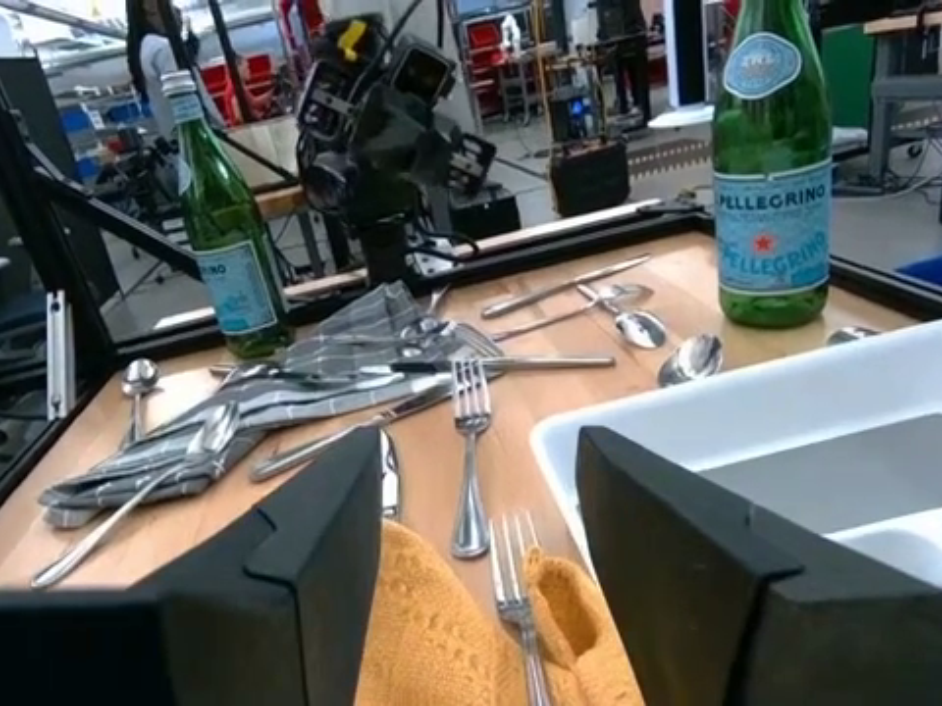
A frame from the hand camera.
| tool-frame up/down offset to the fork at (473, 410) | 6 inches down |
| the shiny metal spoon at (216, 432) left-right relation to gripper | left |
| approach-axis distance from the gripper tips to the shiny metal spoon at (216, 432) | 13 inches |
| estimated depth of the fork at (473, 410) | 18 inches |
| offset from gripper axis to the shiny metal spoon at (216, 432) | 6 inches to the left, 7 inches down |
